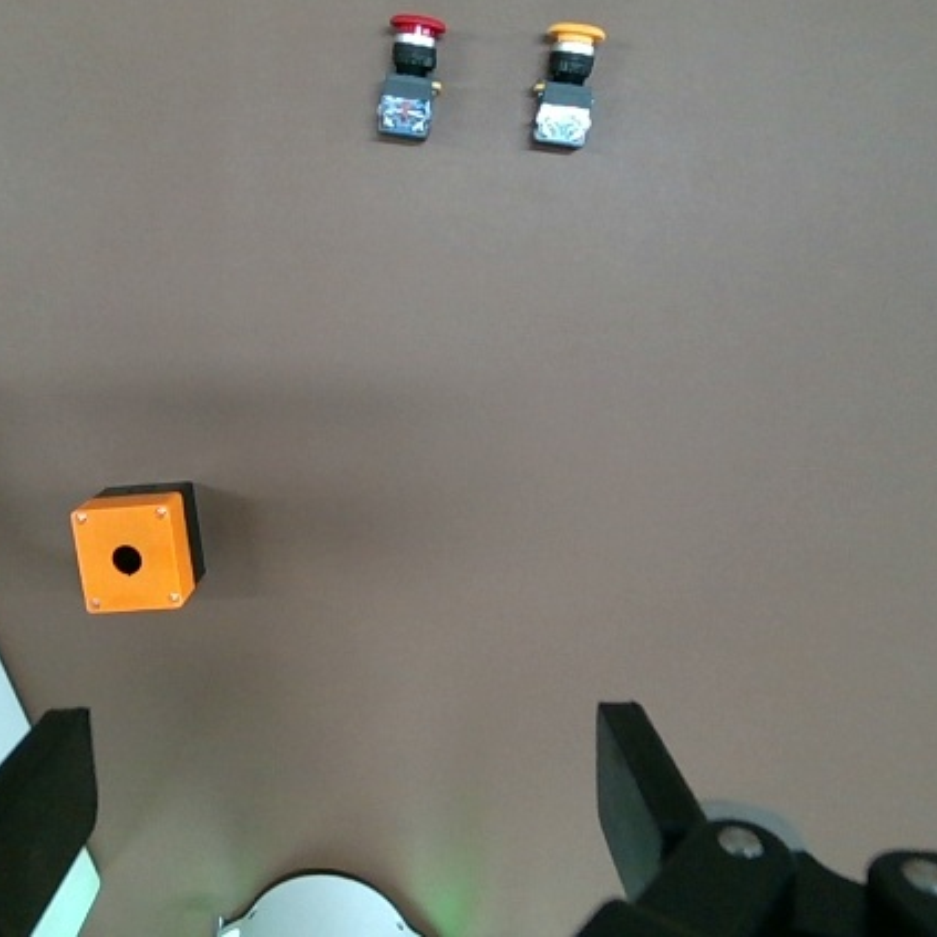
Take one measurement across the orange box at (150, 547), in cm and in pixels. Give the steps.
Actual size ≈ 8.6 cm
Edge pixels: (78, 554), (200, 543)
Size in pixels = √((200 - 78)² + (554 - 543)²) = 122 px
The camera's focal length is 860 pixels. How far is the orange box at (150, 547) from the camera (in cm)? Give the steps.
Distance from the camera = focal length · actual size / size in pixels = 860 · 8.6 / 122 = 60.6 cm
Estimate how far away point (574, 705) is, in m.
0.68
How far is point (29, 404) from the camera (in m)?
0.66
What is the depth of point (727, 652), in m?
0.67
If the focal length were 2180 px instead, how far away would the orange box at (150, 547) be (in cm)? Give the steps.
Distance from the camera = focal length · actual size / size in pixels = 2180 · 8.6 / 122 = 153.7 cm
